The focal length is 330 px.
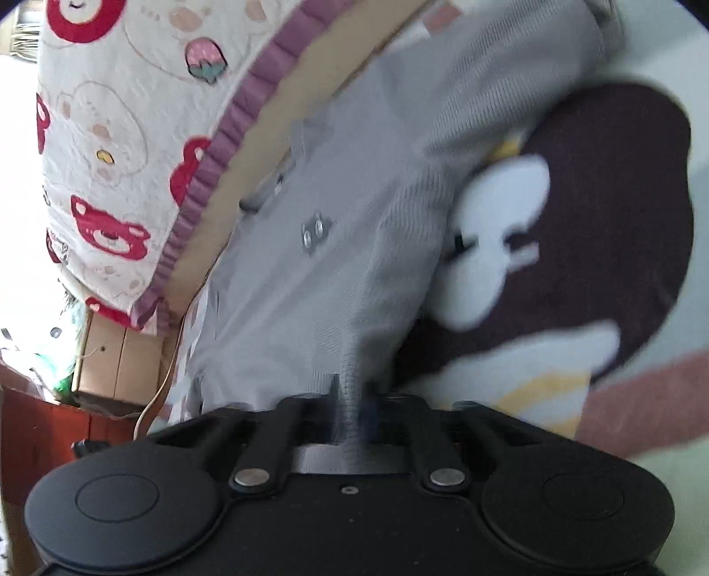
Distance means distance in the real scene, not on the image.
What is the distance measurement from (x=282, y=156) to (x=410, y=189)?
0.41 m

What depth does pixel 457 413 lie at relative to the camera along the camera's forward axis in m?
0.09

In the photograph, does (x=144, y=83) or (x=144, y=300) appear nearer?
(x=144, y=83)

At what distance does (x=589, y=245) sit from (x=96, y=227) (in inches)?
35.62

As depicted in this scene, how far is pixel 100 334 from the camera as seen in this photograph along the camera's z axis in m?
0.94

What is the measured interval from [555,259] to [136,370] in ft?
4.10

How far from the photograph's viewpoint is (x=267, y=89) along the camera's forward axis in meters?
0.38

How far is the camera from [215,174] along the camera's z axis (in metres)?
0.52

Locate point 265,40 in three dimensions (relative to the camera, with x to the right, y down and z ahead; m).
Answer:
(-0.107, -0.342, 0.312)

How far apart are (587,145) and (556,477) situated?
14.5 centimetres

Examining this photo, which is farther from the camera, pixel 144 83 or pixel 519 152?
pixel 144 83

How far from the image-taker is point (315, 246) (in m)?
0.28

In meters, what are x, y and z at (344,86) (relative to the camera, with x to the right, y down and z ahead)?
(-0.005, -0.299, 0.375)

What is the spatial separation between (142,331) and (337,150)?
1030 millimetres

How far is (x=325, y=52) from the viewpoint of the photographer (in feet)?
1.10

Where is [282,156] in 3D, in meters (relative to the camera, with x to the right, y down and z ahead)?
(-0.109, -0.249, 0.501)

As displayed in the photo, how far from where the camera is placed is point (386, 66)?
0.27 m

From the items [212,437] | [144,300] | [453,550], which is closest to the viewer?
[453,550]

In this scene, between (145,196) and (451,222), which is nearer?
(451,222)

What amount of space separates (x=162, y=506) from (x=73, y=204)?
2.772 ft

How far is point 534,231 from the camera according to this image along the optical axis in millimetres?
132

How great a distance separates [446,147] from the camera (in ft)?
0.55

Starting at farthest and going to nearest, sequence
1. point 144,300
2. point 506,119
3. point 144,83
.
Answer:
point 144,300, point 144,83, point 506,119
